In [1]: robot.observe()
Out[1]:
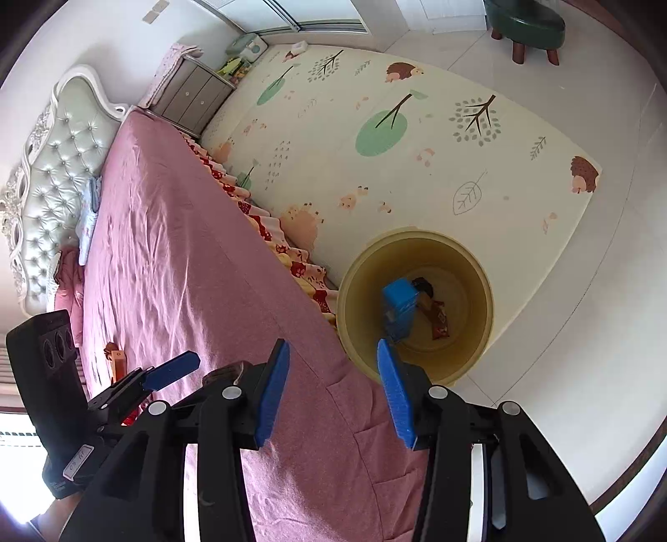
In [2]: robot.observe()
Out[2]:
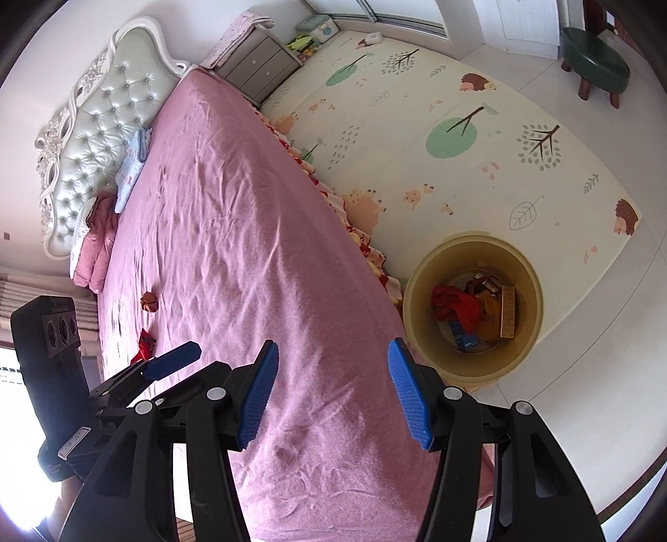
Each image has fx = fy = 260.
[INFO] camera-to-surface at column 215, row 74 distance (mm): 1024
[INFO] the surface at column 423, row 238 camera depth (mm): 749
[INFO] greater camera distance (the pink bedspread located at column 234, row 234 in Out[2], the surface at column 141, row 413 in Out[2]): pink bedspread located at column 234, row 234 in Out[2]
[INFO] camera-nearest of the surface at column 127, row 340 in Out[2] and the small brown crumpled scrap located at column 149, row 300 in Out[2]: small brown crumpled scrap located at column 149, row 300 in Out[2]
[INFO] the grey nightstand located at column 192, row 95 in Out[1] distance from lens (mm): 1092
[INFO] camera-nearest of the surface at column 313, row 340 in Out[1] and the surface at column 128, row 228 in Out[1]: surface at column 313, row 340 in Out[1]
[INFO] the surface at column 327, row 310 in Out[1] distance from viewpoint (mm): 575
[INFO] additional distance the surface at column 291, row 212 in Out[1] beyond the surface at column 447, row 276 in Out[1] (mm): 275
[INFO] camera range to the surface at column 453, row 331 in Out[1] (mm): 599
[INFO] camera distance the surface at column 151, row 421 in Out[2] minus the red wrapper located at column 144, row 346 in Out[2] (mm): -489
